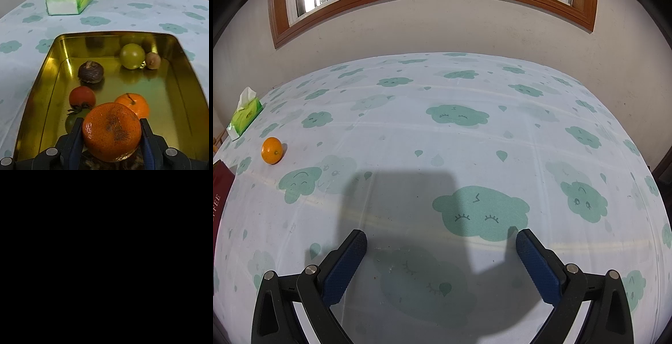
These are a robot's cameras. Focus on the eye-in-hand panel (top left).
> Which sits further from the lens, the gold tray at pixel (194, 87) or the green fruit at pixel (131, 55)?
the green fruit
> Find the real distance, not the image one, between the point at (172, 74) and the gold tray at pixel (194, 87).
0.067 meters
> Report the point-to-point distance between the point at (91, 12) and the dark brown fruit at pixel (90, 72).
0.233 meters
